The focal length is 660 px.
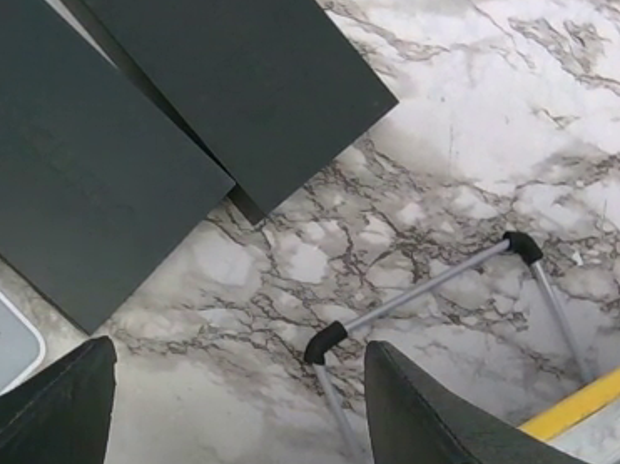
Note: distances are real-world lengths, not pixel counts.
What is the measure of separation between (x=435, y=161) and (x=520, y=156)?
0.192 feet

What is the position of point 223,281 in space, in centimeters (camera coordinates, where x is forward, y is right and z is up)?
(32.6, -4.4, -2.5)

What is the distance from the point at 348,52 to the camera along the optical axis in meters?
0.350

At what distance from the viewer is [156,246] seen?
297 millimetres

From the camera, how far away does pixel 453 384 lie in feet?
1.174

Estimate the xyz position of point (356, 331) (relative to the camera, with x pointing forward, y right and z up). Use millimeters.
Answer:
(344, 24, -52)

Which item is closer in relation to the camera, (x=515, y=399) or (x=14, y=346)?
(x=14, y=346)

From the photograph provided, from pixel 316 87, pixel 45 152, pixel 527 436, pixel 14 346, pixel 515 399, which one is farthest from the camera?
pixel 515 399

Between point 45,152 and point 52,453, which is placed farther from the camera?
point 45,152

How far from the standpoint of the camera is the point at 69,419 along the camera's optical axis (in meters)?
0.110

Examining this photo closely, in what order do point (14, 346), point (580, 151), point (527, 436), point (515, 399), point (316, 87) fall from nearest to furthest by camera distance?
point (527, 436), point (14, 346), point (316, 87), point (515, 399), point (580, 151)

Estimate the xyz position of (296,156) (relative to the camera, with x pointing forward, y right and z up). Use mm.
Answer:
(330, -7, 37)

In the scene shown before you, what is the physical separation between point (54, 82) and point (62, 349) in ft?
0.401

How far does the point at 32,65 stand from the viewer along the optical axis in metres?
0.292

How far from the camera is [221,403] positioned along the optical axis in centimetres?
31.3

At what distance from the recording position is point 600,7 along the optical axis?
0.448 meters

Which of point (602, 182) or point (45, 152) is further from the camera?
point (602, 182)

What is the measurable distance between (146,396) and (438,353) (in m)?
0.158

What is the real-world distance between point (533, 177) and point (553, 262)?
52 mm

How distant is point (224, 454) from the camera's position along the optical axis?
1.012 ft

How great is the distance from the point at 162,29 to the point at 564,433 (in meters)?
0.255

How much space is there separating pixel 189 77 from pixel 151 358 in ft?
0.447

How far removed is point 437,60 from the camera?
39.7 cm
